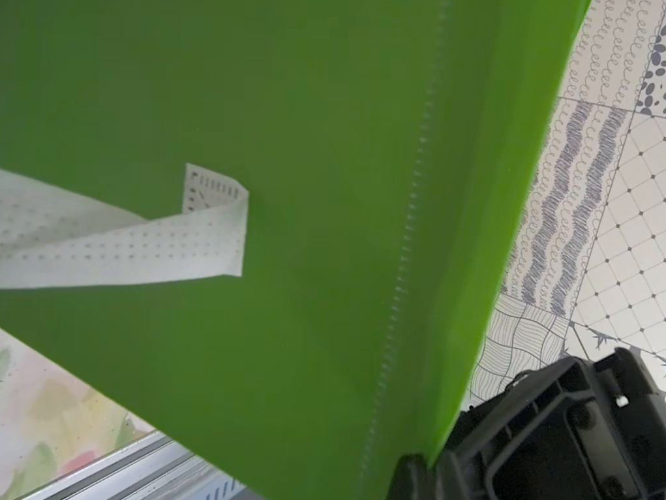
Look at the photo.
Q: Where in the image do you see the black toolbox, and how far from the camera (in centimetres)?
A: I can't answer that: there isn't a black toolbox in the photo.
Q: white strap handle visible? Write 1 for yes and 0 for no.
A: 1
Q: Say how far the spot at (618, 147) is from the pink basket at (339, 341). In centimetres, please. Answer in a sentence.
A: I can't answer that: there isn't a pink basket in the photo.
